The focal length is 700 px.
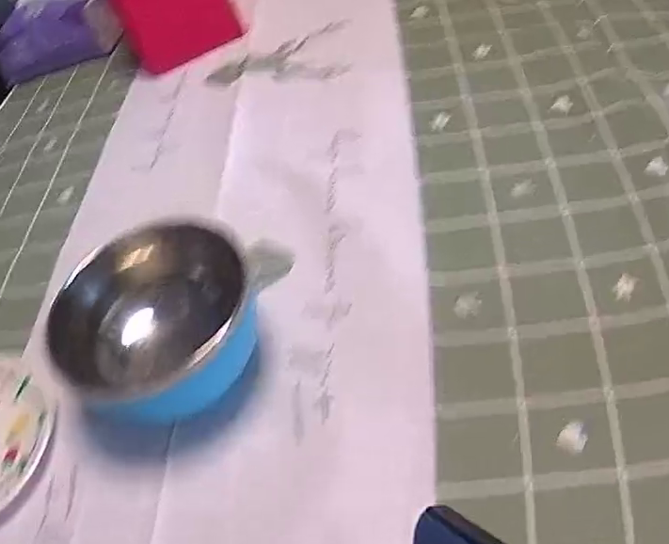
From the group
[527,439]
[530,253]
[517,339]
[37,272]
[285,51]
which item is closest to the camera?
[527,439]

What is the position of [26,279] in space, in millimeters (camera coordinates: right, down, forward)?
(-252, 3, 544)

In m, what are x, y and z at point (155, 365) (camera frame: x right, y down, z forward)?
(-0.103, 0.054, 0.398)

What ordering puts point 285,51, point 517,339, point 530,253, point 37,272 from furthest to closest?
point 285,51 → point 37,272 → point 530,253 → point 517,339

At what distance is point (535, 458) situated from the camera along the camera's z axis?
0.343 meters

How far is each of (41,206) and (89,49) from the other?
0.276 meters

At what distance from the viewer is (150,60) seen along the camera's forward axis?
0.703 metres

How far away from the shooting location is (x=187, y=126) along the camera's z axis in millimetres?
631

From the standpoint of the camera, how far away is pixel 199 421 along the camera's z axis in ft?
1.332

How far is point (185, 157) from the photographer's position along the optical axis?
23.56 inches

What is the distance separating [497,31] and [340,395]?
0.394 metres

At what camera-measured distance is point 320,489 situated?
1.177 ft

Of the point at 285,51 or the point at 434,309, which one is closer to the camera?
the point at 434,309

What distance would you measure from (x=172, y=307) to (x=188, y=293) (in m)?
0.013

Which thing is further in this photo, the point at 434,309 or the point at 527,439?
the point at 434,309

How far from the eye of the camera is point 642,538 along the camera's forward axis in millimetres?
300

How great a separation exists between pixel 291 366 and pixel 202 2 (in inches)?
17.45

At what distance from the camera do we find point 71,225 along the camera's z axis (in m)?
0.578

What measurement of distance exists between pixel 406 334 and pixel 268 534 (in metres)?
0.141

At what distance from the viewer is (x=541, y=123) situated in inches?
20.27

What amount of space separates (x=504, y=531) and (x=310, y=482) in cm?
10.7

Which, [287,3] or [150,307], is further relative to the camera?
[287,3]

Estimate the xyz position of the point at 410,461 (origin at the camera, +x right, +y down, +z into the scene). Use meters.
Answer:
(0.042, 0.097, 0.359)
